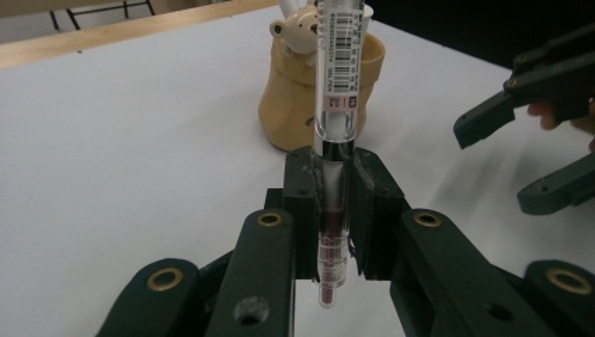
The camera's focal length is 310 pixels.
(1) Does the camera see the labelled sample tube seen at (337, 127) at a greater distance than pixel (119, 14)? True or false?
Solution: false
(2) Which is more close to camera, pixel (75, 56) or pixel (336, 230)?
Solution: pixel (336, 230)
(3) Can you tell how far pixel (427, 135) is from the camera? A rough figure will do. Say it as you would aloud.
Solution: twenty-eight centimetres
